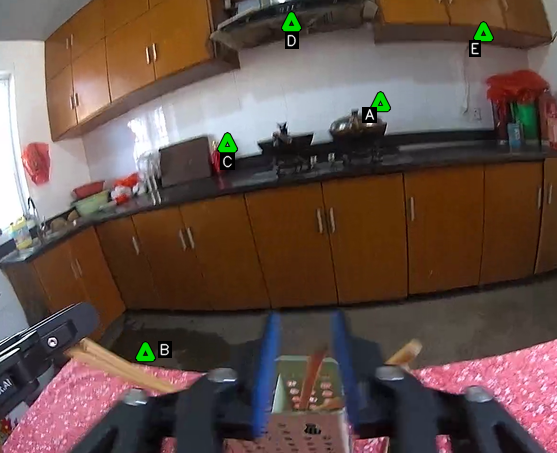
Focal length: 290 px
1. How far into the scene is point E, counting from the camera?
~1.10 meters
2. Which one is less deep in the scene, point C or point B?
point B
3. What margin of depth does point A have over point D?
~0.33 meters
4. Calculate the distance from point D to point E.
~1.12 meters
